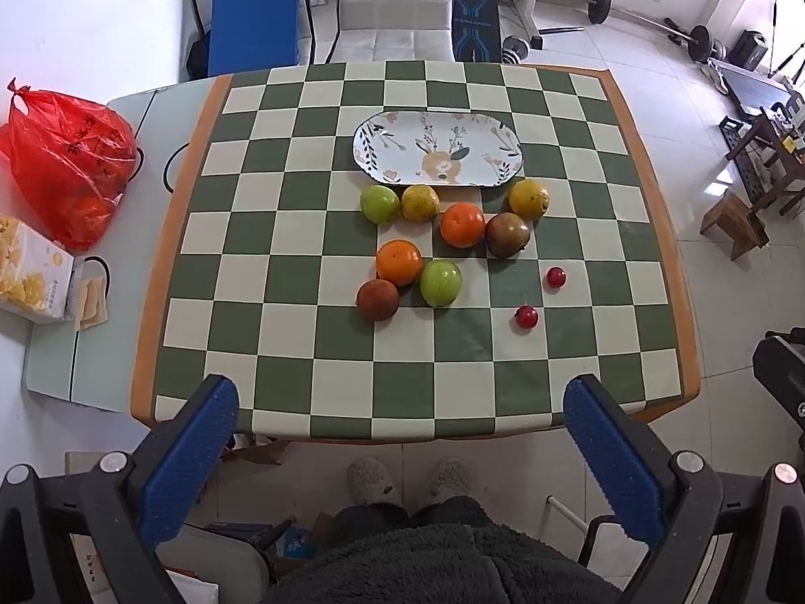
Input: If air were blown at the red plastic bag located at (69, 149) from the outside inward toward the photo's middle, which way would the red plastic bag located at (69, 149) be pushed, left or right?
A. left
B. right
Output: B
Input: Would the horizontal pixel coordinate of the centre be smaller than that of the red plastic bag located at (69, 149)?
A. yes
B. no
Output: B
